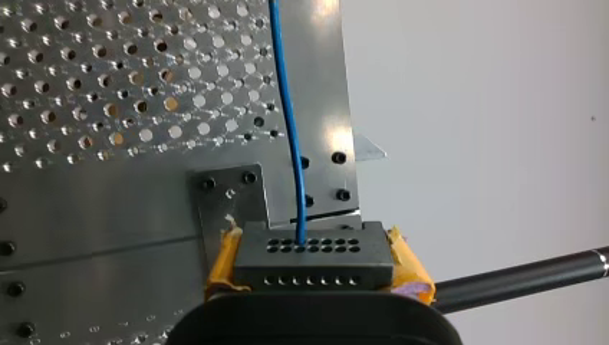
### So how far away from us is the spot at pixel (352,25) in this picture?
Maybe 35.9 centimetres.

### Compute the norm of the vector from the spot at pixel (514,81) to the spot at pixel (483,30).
About 5.6 centimetres.

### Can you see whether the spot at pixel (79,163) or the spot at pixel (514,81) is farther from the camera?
I'd go with the spot at pixel (514,81).

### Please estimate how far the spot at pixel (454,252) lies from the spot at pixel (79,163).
My estimate is 33.1 centimetres.

